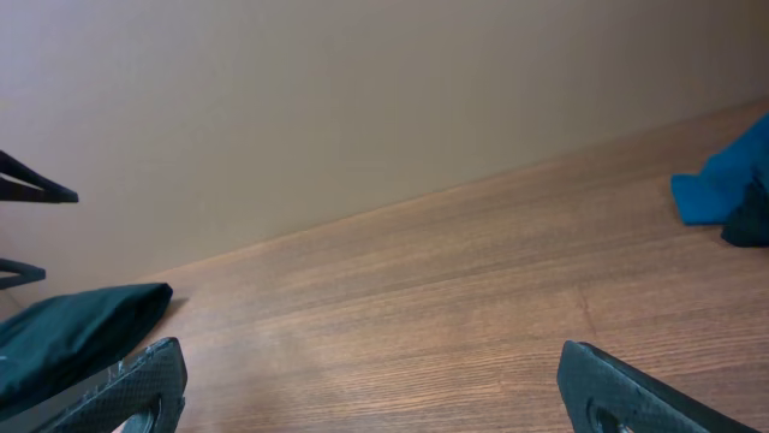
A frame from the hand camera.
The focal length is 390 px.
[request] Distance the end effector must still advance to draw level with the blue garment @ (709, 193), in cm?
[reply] 27.7 cm
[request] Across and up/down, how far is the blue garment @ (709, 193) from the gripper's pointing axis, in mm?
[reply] 315 mm right, then 63 mm down
